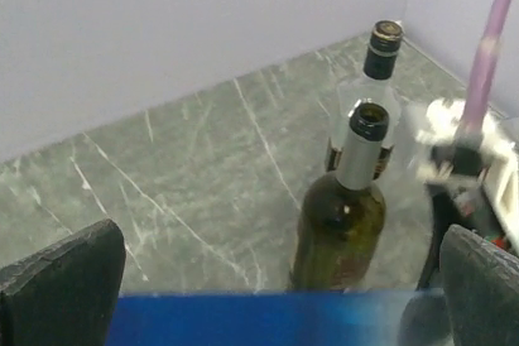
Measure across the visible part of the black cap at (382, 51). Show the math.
Real size ~ 5.5 cm
Edges: (376, 79), (390, 21)
Apparent size = sqrt((390 - 376)**2 + (79 - 21)**2) = 60 px
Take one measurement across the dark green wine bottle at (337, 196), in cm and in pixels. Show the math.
Real size ~ 6.6 cm
Edges: (307, 191), (384, 204)
Apparent size = sqrt((384 - 307)**2 + (204 - 191)**2) = 78 px
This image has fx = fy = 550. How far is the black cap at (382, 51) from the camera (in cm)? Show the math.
Depth = focal length * real size / apparent size = 550 * 5.5 / 60 = 50.4 cm
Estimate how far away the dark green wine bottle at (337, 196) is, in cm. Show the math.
Depth = focal length * real size / apparent size = 550 * 6.6 / 78 = 46.5 cm
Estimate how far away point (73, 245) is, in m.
0.118
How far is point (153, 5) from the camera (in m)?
0.692
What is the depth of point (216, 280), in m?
0.616
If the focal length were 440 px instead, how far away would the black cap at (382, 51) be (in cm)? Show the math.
Depth = focal length * real size / apparent size = 440 * 5.5 / 60 = 40.3 cm
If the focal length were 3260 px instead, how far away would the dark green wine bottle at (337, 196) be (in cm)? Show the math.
Depth = focal length * real size / apparent size = 3260 * 6.6 / 78 = 275.8 cm
